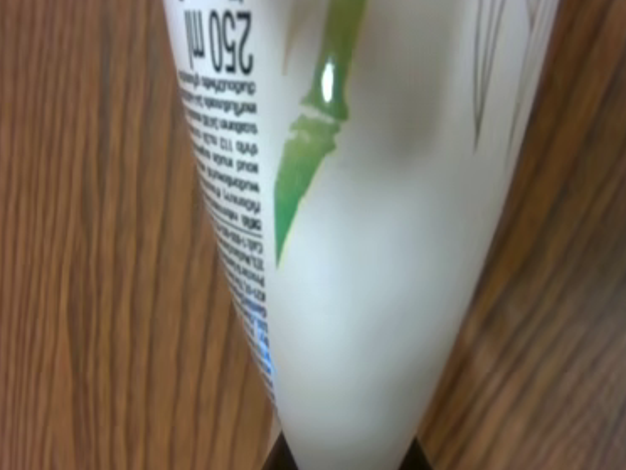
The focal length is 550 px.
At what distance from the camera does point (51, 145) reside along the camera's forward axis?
0.201 metres

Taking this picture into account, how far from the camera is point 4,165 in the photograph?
20.9 cm

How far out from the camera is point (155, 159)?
0.622 ft

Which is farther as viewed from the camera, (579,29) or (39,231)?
(39,231)

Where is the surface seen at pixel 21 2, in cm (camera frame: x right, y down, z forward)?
(-9.7, -7.8, 18.8)

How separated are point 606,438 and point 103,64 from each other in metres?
0.206

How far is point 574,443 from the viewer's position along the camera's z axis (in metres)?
0.174

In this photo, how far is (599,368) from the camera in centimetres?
16.4

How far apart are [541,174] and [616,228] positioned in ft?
0.088

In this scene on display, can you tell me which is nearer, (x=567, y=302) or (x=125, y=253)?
(x=567, y=302)

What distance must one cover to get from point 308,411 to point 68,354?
189 mm

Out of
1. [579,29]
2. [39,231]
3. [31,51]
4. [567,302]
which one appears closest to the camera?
[579,29]

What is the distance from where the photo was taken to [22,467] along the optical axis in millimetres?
253

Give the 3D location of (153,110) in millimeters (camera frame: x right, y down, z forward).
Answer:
(-52, -41, 185)

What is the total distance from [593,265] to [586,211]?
1.7cm

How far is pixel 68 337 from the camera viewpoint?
22.3 cm

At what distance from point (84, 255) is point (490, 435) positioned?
0.160 m

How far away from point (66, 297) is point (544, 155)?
0.181 m

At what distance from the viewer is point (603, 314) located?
16.0 centimetres

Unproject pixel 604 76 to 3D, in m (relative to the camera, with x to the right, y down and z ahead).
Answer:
(0.079, -0.043, 0.143)

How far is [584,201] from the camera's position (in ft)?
0.500

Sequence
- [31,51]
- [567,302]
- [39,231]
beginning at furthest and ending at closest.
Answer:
1. [39,231]
2. [31,51]
3. [567,302]

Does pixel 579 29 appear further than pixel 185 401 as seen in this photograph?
No
